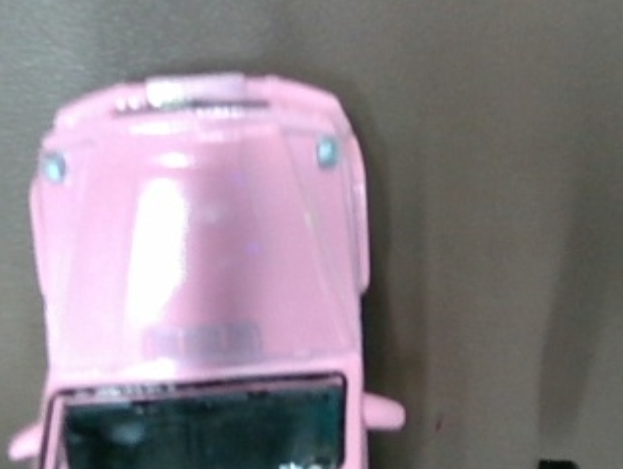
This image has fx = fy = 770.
[request] Who is nearer to the camera, point (14, 0) or point (412, 452)?
[reply] Point (14, 0).
[request] What distance separates the pink jeep toy at (200, 299) from the camera, in cm?
[reply] Approx. 12.9 centimeters.
[request] From the camera, how far is point (86, 376), in cm?
[reply] Approx. 13.0 centimeters.
[request] does the camera sit more than 9.8 centimeters from point (277, 175)
(yes/no)
[reply] Yes.
[request] Depth reading at point (562, 202), in cm?
[reply] Approx. 14.1 centimeters.
[request] How far is the pink jeep toy at (200, 299) to point (562, 202), in cm?
[reply] Approx. 6.8 centimeters.
[request] What depth does the camera see point (8, 210) at, in cm?
[reply] Approx. 14.1 centimeters.
